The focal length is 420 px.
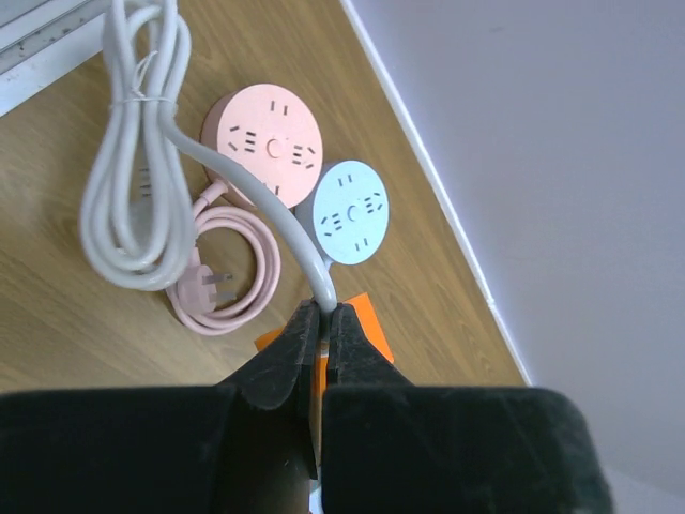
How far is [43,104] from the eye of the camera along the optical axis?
256 mm

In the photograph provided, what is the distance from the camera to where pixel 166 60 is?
0.200 meters

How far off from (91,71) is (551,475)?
334 mm

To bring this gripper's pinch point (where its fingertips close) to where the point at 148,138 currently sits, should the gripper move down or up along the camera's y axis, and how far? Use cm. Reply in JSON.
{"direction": "up", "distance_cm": 7.6}

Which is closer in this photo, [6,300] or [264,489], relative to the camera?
[264,489]

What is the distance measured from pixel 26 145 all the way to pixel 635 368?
732mm

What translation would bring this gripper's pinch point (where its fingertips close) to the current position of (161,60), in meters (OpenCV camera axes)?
(-0.083, -0.113, 0.050)

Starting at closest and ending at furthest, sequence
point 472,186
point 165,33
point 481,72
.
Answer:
point 165,33 < point 481,72 < point 472,186

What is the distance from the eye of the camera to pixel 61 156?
0.871 ft

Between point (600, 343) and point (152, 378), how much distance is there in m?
0.585

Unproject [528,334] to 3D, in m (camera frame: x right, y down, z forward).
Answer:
(0.303, 0.119, 0.692)

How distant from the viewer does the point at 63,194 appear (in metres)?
0.268

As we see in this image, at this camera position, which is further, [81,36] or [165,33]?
[81,36]

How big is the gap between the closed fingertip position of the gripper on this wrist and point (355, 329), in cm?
3.9

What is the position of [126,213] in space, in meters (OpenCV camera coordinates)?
(-0.106, -0.024, 0.201)

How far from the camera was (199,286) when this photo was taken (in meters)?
0.307

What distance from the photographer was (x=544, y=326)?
646 millimetres

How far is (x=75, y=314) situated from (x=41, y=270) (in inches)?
1.41

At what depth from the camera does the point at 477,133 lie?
1.461 ft

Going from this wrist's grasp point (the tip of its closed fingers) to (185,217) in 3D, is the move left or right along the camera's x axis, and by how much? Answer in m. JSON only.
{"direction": "left", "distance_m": 0.073}

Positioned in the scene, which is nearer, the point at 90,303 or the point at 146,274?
the point at 146,274

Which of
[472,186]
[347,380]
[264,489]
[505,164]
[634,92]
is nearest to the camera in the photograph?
[264,489]

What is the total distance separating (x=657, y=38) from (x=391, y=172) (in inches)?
10.12

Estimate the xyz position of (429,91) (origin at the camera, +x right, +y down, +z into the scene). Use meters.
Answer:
(0.089, -0.181, 0.440)

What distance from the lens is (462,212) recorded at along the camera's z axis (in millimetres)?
558

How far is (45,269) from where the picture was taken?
10.46 inches

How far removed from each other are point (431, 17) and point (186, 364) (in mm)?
370
